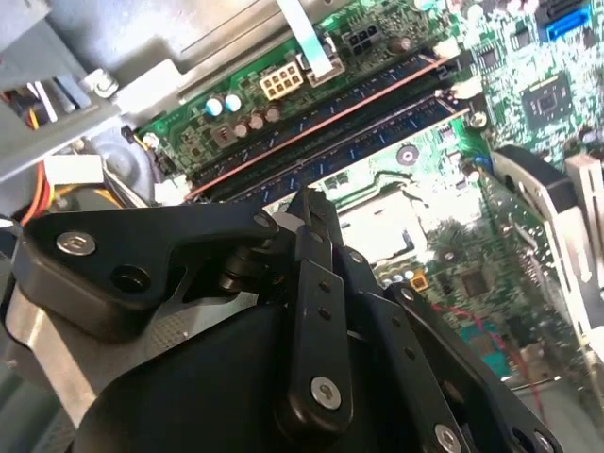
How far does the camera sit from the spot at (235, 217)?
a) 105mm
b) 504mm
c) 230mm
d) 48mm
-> a
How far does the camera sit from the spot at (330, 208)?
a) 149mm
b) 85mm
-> a
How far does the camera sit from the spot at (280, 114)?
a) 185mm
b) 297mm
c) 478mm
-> a
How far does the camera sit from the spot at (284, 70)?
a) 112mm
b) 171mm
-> b
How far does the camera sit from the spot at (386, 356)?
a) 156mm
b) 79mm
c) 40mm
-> b
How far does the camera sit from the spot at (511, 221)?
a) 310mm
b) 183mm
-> b
